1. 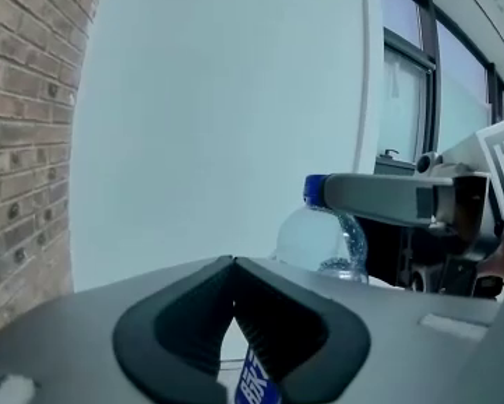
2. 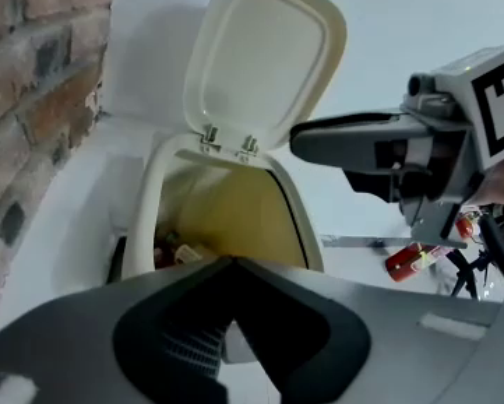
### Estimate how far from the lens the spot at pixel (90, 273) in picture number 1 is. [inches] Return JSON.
{"answer_in": 25.8}

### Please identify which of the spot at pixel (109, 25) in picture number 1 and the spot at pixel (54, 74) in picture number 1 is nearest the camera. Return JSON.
{"answer": "spot at pixel (54, 74) in picture number 1"}

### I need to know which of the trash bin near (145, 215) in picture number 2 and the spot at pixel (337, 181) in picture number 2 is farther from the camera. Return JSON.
{"answer": "spot at pixel (337, 181) in picture number 2"}

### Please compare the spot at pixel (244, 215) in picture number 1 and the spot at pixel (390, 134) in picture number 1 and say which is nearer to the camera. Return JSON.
{"answer": "spot at pixel (244, 215) in picture number 1"}

